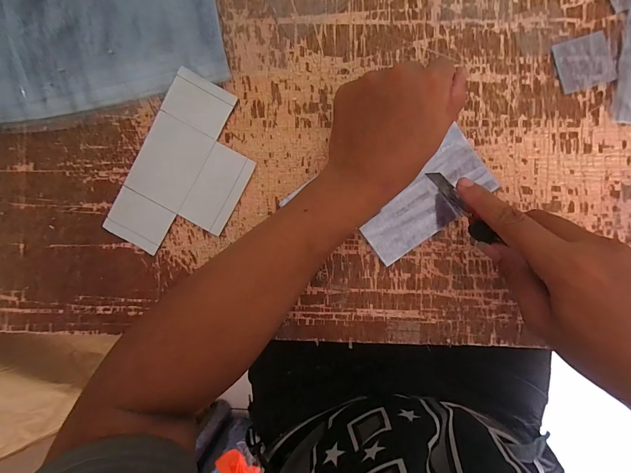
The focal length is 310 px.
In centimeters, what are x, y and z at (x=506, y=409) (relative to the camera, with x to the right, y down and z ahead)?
(26.8, 24.4, 43.2)

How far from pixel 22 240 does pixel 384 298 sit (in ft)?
1.177

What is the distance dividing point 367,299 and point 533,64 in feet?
0.868

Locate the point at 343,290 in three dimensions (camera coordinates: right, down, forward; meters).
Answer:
(0.026, 0.050, 0.288)

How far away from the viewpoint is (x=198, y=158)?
0.950 ft

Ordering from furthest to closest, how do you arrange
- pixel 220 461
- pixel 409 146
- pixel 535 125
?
1. pixel 220 461
2. pixel 535 125
3. pixel 409 146

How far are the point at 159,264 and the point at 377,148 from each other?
22.8 centimetres

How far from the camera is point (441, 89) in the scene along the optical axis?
228 mm

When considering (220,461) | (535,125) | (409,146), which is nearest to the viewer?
(409,146)

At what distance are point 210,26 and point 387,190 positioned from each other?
0.232 metres

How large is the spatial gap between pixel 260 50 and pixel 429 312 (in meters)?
0.293

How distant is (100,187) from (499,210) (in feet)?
1.160

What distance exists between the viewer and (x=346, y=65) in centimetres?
29.0

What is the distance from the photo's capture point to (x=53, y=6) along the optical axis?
29.2 cm

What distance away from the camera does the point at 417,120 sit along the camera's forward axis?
0.225 m

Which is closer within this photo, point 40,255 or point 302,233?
point 302,233

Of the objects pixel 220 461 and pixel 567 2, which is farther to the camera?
pixel 220 461

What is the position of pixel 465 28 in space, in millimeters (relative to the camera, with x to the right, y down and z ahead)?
(139, -193, 286)

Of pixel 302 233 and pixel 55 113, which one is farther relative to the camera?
pixel 55 113

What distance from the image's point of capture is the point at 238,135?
293mm

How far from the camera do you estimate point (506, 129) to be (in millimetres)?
281

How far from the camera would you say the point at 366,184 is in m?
0.234

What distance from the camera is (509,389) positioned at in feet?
1.460
